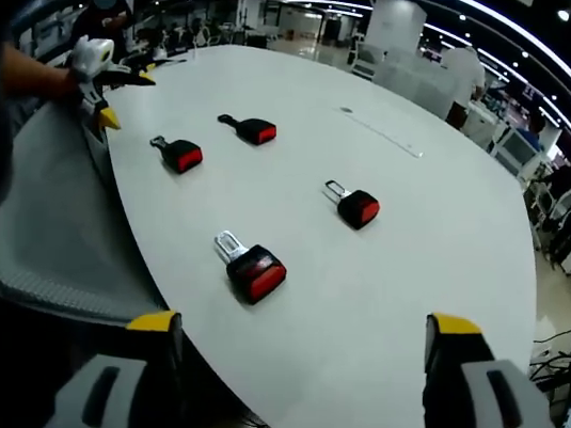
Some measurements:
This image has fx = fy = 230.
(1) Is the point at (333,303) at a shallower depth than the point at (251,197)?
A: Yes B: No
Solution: A
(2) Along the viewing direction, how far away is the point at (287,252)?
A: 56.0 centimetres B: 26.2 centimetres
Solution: B
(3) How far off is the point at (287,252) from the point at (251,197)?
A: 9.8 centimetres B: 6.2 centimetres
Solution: A
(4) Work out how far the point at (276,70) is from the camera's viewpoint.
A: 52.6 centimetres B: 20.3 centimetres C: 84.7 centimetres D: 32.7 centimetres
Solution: C
